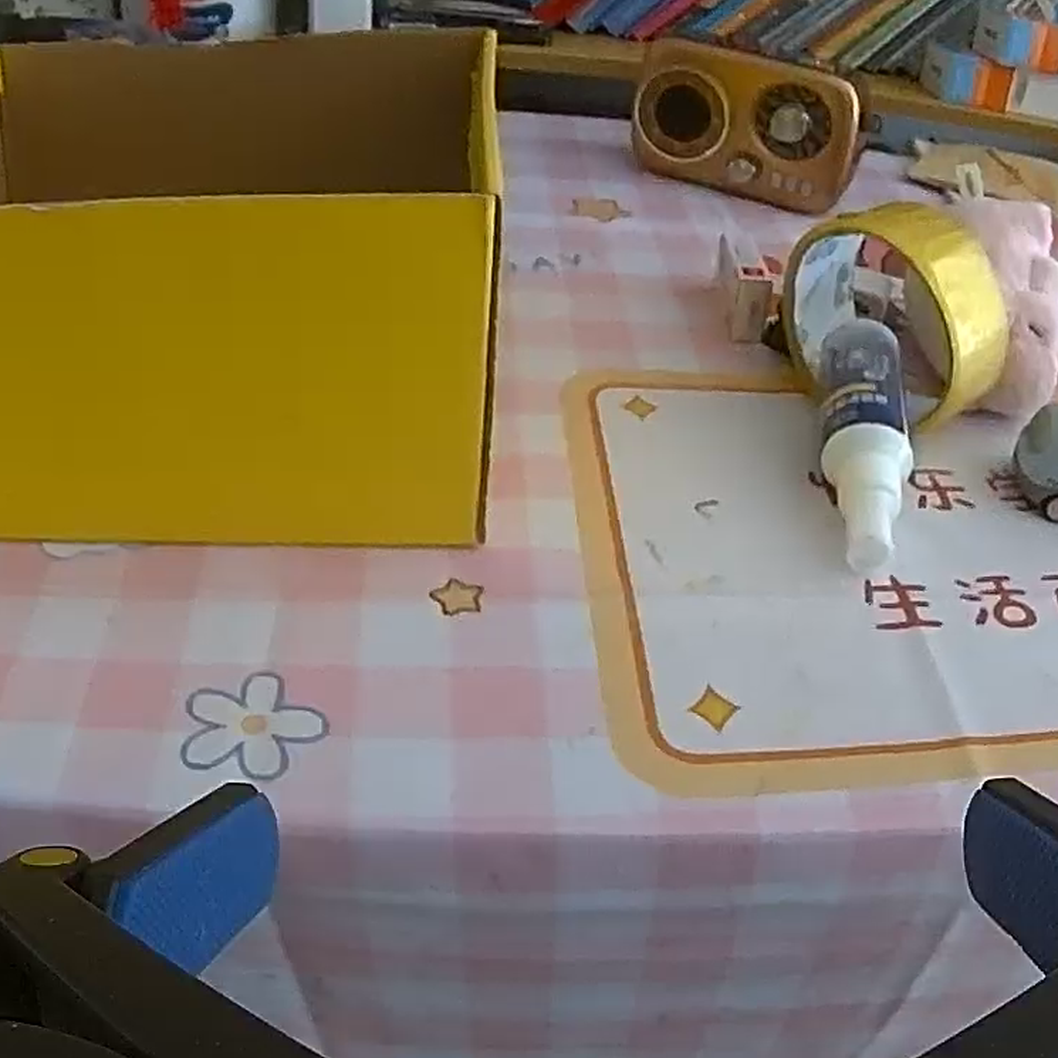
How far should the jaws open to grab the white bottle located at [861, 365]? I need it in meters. Roughly 0.031 m
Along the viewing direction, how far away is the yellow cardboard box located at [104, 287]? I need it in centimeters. Roughly 26.3 cm
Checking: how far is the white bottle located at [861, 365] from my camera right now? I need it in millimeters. Roughly 396 mm
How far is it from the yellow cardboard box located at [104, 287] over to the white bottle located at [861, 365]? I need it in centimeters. Roughly 26.9 cm
